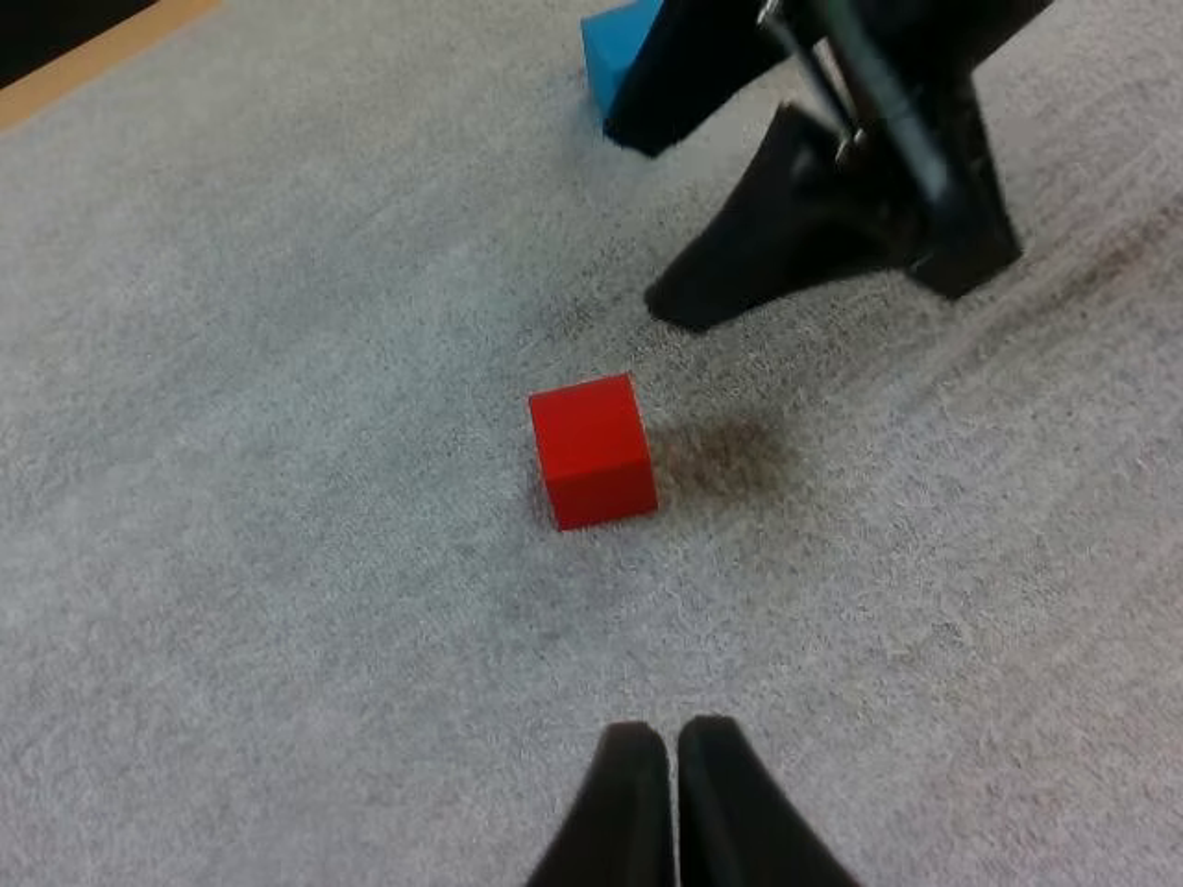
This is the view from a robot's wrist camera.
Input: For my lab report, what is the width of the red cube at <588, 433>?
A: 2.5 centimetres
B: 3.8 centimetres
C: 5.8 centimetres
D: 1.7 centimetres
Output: B
